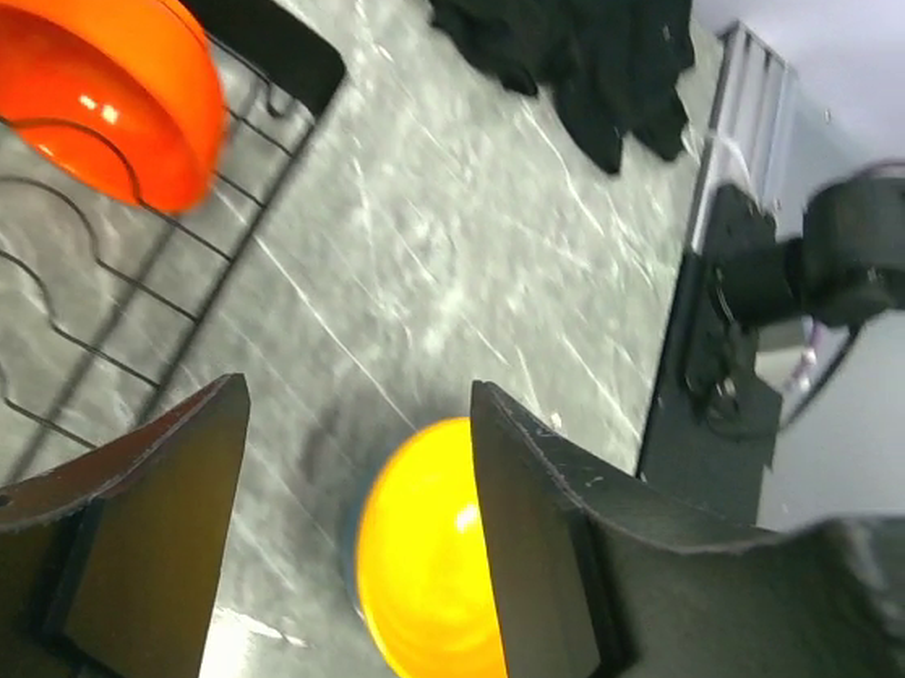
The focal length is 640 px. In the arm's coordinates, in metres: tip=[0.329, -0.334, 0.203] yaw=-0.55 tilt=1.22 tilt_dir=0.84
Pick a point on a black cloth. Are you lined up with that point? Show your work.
Black cloth: at (571, 8)
Going straight down, the gripper lands at: (212, 451)
Offset right in the image ~ 0.234 m
Offset up in the image ~ 0.341 m
Image right, in the arm's axes = (cos(yaw), sin(yaw)) = (cos(-0.55), sin(-0.55)) = (0.853, -0.523)
Image up, in the arm's axes = (-sin(yaw), cos(yaw)) = (0.523, 0.853)
Move = offset right * image right + offset up * image up = 0.234 * (0.853, -0.523) + 0.341 * (0.523, 0.853) = (0.378, 0.168) m
Goal = tip + move = (0.329, -0.334) + (0.378, 0.168) = (0.707, -0.166) m
Distance to move = sqrt(0.378**2 + 0.168**2) = 0.414 m
Lined up (within 0.02 m)? 0.414 >= 0.02, so no
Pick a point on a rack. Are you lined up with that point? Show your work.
Rack: at (38, 308)
Going straight down, the gripper lands at: (212, 451)
Offset right in the image ~ -0.087 m
Offset up in the image ~ 0.061 m
Image right, in the arm's axes = (cos(yaw), sin(yaw)) = (cos(-0.55), sin(-0.55)) = (0.853, -0.523)
Image up, in the arm's axes = (-sin(yaw), cos(yaw)) = (0.523, 0.853)
Move = offset right * image right + offset up * image up = -0.087 * (0.853, -0.523) + 0.061 * (0.523, 0.853) = (-0.042, 0.098) m
Goal = tip + move = (0.329, -0.334) + (-0.042, 0.098) = (0.287, -0.236) m
Distance to move = sqrt((-0.042)**2 + 0.098**2) = 0.107 m
Lined up (within 0.02 m)? 0.107 >= 0.02, so no
